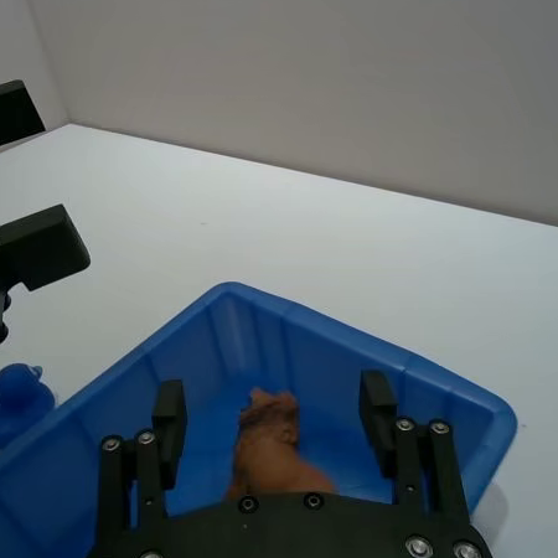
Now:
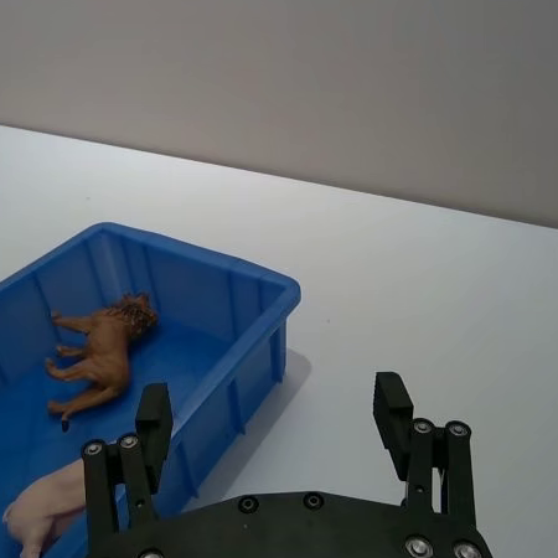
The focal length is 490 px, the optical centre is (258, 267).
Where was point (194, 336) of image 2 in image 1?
[340, 435]
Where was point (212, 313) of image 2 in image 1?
hidden
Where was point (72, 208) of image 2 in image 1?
[186, 237]
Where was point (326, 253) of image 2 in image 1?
[505, 315]
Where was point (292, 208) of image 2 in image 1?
[449, 246]
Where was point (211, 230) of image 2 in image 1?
[349, 272]
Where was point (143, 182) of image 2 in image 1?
[263, 205]
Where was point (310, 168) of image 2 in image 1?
[469, 190]
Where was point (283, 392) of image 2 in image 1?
hidden
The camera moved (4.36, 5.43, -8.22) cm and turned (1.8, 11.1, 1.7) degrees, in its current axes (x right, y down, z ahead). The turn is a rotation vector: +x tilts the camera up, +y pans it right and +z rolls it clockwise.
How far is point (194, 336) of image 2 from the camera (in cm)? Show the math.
In image 1: (340, 435)
Lens distortion: small
Corrected for the turn = (340, 435) rotated by (-1.8, -11.1, -1.7) degrees = (250, 449)
Shift in y = 449 - 336 = 113 px
Pixels from centre = 449 - 267 = 182 px
Depth = (focal length * move down - pixels from centre * move ahead) / shift = (490 * 5.43 - 182 * (-8.22)) / 113 = (2660.7 - (-1496.04)) / 113 = 4156.74 / 113 = 36.8 cm
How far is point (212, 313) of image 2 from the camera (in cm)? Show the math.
In image 1: hidden, so can't triangulate
Depth: about 35.3 cm
